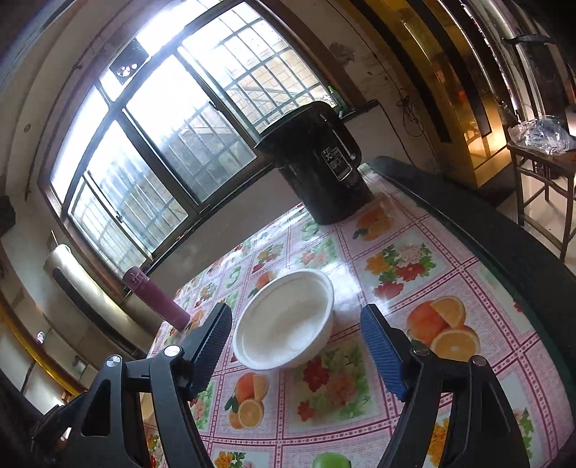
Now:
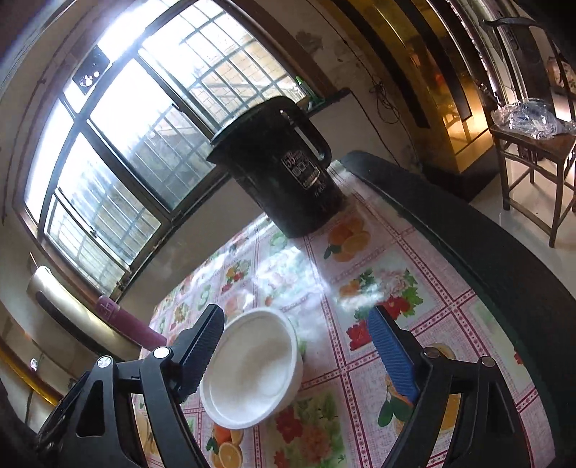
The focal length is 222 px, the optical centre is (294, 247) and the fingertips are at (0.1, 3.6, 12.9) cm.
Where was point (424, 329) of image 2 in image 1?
[437, 286]
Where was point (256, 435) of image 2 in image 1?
[281, 388]
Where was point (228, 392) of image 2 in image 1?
[258, 346]
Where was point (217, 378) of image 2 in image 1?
[249, 332]
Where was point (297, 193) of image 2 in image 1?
[331, 186]
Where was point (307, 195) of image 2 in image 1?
[341, 186]
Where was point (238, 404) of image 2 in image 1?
[267, 357]
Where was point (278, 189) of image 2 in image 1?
[316, 181]
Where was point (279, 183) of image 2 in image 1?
[318, 176]
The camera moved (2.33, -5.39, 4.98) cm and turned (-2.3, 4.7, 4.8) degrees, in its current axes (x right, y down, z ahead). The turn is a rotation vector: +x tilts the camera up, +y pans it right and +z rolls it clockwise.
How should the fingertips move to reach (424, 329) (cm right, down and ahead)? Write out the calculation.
Match in image 1: (437, 286)
Lens distortion: too large to triangulate
Depth ≈ 16.8 cm
Right of the camera ≈ 11.9 cm
Down from the camera ≈ 7.5 cm
From the fingertips = (right, down, depth) - fingertips = (11.9, 7.5, 16.8) - (0.1, 3.6, 12.9) = (11.8, 3.9, 3.9) cm
Would the fingertips close on that exact spot? no
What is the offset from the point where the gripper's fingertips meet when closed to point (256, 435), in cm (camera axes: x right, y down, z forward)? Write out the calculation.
Match in image 1: (281, 388)
Lens distortion: too large to triangulate
Depth ≈ 18.4 cm
Right of the camera ≈ -4.4 cm
Down from the camera ≈ 21.7 cm
From the fingertips = (right, down, depth) - fingertips = (-4.4, 21.7, 18.4) - (0.1, 3.6, 12.9) = (-4.5, 18.1, 5.5) cm
Would the fingertips close on that exact spot? no
